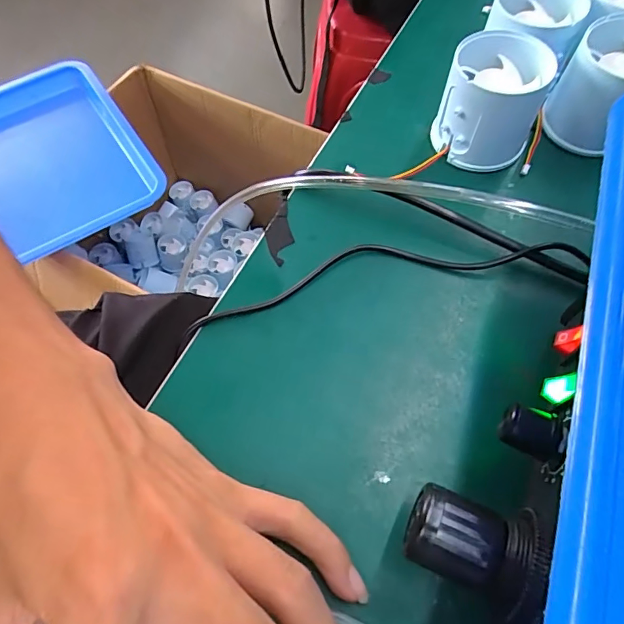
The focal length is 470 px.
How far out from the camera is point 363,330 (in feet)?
0.78

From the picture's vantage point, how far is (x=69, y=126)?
756 mm

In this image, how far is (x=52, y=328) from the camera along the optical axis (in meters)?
0.21

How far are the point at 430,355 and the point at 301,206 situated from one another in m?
0.11

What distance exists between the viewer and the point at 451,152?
0.28 m

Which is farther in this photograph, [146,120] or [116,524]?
[146,120]

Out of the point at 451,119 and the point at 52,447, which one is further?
the point at 451,119

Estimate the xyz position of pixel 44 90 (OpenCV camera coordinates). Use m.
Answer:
(-0.429, -0.354, 0.756)

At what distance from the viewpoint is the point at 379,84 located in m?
0.32

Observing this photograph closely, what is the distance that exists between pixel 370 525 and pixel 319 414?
5.2 cm

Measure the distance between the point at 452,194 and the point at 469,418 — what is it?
0.11m

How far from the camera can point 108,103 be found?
28.62 inches

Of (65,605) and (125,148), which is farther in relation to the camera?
(125,148)

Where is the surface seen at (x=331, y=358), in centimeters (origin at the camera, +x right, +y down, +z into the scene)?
(0.9, 2.3, 23.1)

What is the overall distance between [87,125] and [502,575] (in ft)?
2.68

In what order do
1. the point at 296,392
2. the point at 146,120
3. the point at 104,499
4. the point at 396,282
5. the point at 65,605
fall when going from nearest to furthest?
the point at 65,605, the point at 104,499, the point at 296,392, the point at 396,282, the point at 146,120

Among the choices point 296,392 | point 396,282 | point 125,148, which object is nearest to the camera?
point 296,392

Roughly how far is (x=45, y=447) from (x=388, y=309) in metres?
0.16

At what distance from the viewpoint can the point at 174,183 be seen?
102.8cm

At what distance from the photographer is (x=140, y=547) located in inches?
5.58

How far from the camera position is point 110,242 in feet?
2.92

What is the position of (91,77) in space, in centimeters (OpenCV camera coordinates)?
(-34.6, -36.9, 74.3)

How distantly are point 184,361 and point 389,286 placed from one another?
4.33 inches
